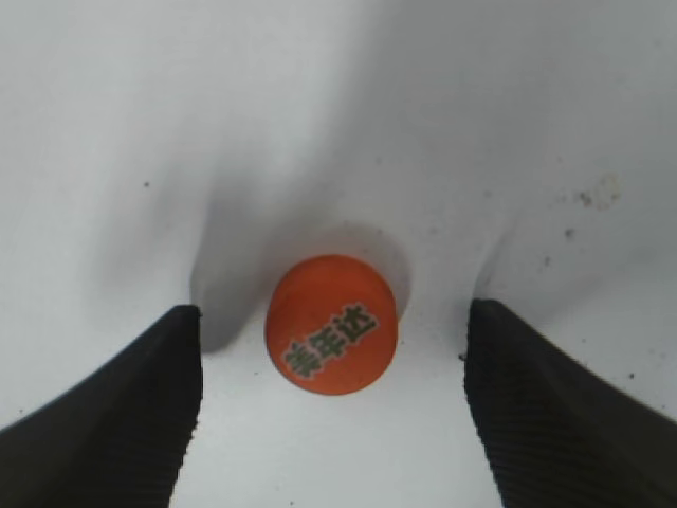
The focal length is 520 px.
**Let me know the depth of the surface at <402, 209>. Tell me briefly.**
Measured from the camera, the surface at <402, 209> is 4.4in away.

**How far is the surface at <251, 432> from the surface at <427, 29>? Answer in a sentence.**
The vector from the surface at <251, 432> to the surface at <427, 29> has a length of 4.1in.

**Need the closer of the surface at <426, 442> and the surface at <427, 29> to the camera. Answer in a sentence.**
The surface at <426, 442> and the surface at <427, 29> differ in depth, and the closer of them is the surface at <427, 29>.

